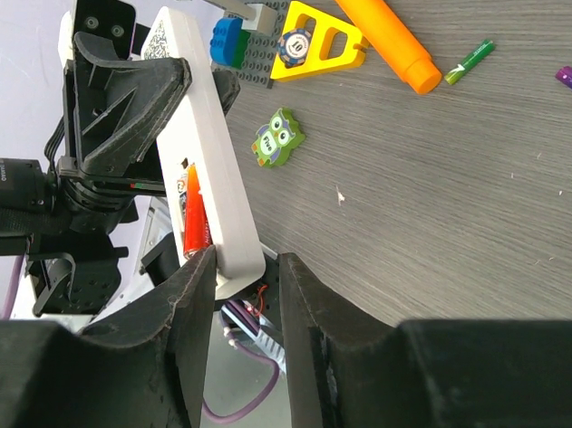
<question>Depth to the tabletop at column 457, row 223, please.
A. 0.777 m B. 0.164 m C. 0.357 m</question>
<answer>C</answer>
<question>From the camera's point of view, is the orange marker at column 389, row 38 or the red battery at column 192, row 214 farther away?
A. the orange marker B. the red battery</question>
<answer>A</answer>
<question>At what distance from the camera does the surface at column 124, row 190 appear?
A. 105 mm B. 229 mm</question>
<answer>B</answer>
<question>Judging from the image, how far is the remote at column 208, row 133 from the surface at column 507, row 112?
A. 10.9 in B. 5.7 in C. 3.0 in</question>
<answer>A</answer>
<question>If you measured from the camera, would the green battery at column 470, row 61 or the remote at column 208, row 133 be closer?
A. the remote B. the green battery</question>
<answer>A</answer>
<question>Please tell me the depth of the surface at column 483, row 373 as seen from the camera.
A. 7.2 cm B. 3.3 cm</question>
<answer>B</answer>
